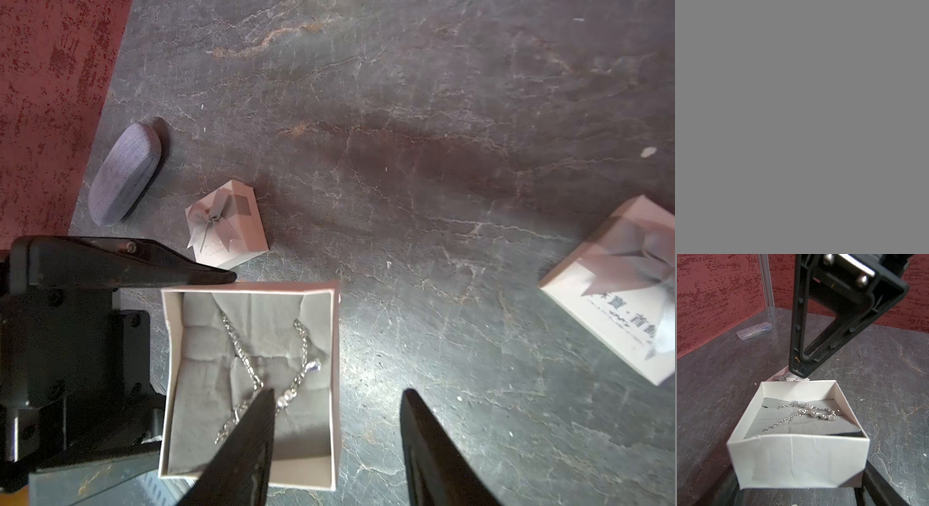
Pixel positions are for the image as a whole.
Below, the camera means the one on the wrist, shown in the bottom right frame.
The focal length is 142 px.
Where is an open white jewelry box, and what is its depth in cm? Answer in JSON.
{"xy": [795, 461], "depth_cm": 7.2}
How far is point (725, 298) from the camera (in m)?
0.543
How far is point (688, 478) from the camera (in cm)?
21.4
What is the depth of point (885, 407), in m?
0.291
